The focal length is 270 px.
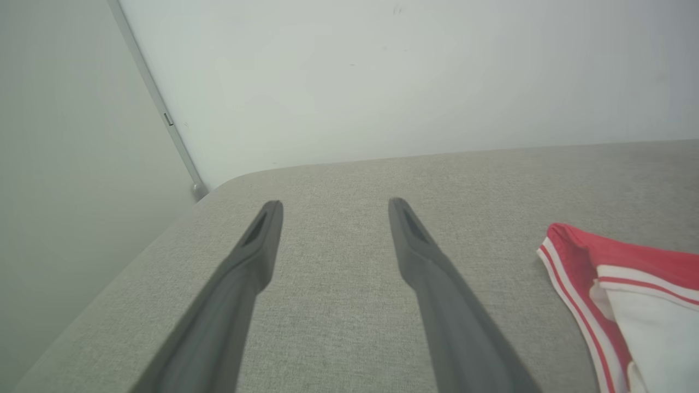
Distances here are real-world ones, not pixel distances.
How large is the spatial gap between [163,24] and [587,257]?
90.1cm

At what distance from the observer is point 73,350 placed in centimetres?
24.8

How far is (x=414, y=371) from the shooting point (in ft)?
0.609

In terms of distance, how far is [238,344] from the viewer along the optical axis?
0.069 m

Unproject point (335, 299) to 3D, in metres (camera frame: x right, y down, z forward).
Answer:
(-0.012, 0.102, 0.242)

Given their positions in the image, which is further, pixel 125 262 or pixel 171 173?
pixel 171 173

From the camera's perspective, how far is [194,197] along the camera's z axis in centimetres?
85.4

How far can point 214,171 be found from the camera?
0.855 metres

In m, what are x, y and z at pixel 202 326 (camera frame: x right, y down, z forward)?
(-0.034, 0.032, 0.061)

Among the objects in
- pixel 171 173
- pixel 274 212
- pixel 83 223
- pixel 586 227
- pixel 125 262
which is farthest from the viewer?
pixel 171 173

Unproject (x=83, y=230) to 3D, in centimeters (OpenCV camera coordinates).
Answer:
(-56.9, 9.0, 54.6)

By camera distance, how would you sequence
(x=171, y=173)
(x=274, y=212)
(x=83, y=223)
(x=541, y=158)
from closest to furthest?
1. (x=274, y=212)
2. (x=541, y=158)
3. (x=83, y=223)
4. (x=171, y=173)

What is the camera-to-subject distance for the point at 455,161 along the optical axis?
44.4 cm

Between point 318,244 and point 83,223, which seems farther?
point 83,223

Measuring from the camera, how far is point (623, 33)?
0.486 meters

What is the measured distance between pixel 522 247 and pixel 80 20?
2.953 ft

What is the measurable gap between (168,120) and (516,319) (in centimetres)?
91.3

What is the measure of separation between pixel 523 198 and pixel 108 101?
852mm

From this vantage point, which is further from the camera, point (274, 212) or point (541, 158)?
point (541, 158)

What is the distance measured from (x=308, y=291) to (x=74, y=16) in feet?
2.498

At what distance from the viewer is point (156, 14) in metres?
0.623

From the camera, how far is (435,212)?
0.326m

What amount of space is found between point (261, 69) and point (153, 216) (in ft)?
1.617
